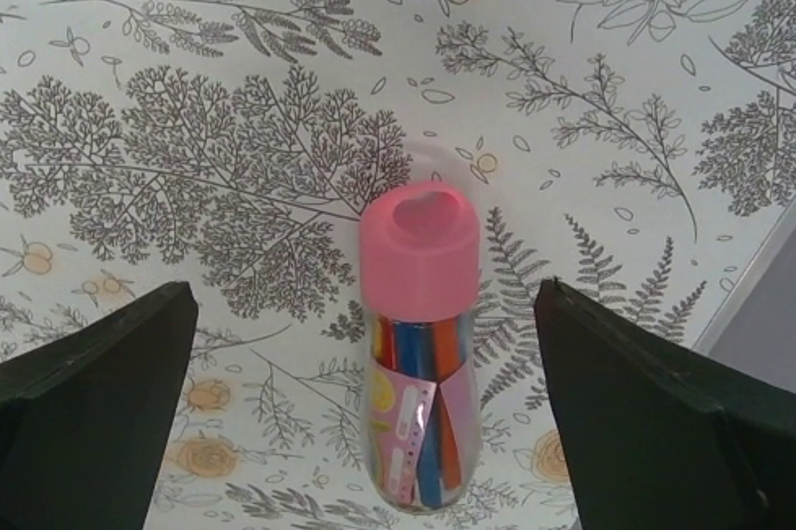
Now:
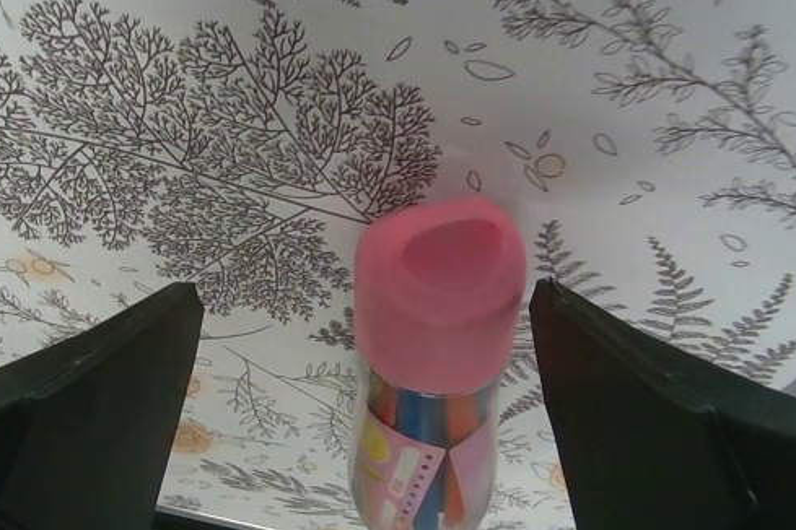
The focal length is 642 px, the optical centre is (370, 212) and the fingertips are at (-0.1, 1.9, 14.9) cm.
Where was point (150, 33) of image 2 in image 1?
[214, 86]
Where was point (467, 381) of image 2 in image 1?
[448, 312]
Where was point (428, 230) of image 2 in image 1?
[409, 203]
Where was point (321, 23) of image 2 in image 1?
[327, 72]
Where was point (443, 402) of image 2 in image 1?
[431, 333]
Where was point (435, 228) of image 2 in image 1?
[413, 201]
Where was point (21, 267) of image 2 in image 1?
[94, 288]
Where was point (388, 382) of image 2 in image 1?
[388, 319]
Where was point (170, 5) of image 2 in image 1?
[228, 66]
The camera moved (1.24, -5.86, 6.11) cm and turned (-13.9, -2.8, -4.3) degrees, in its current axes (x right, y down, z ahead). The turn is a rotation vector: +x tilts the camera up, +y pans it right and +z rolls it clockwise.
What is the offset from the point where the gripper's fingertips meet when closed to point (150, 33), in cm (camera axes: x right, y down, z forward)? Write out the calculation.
Same point in image 1: (214, 86)
Lens distortion: small
With the camera's turn undone = (214, 86) rotated by (13.9, 2.8, 4.3) degrees = (252, -96)
Disparity in y = -96 − 33 = -129 px
Pixels from centre = -96 − 212 = -308 px
Depth = (focal length × move down − pixels from centre × move ahead) ÷ disparity = (642 × (-5.86) − (-308) × 6.11) ÷ (-129) = (-3762.12 − (-1881.88)) ÷ (-129) = -1880.24 ÷ (-129) = 14.6 cm
Right of the camera = (x − centre x) × depth ÷ focal length = (150 − 370) × 14.6 ÷ 642 = -5.0 cm
Down from the camera = (y − centre y) × depth ÷ focal length = (33 − 212) × 14.6 ÷ 642 = -4.1 cm
From the fingertips = (right, down, depth) − fingertips = (-5.0, -4.1, 14.6) − (-0.1, 1.9, 14.9) = (-4.9, -6.0, -0.3) cm
Would the fingertips close on that exact spot? no
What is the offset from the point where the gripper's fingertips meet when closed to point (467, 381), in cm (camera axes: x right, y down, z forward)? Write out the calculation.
Same point in image 1: (448, 312)
Lens distortion: small
With the camera's turn undone = (448, 312) rotated by (13.9, 2.8, 4.3) degrees = (477, 162)
Disparity in y = 162 − 381 = -219 px
Pixels from centre = 162 − 212 = -50 px
Depth = (focal length × move down − pixels from centre × move ahead) ÷ disparity = (642 × (-5.86) − (-50) × 6.11) ÷ (-219) = (-3762.12 − (-305.5)) ÷ (-219) = -3456.62 ÷ (-219) = 15.8 cm
Right of the camera = (x − centre x) × depth ÷ focal length = (467 − 370) × 15.8 ÷ 642 = 2.4 cm
Down from the camera = (y − centre y) × depth ÷ focal length = (381 − 212) × 15.8 ÷ 642 = 4.2 cm
From the fingertips = (right, down, depth) − fingertips = (2.4, 4.2, 15.8) − (-0.1, 1.9, 14.9) = (2.5, 2.3, 0.9) cm
Would the fingertips close on that exact spot? no
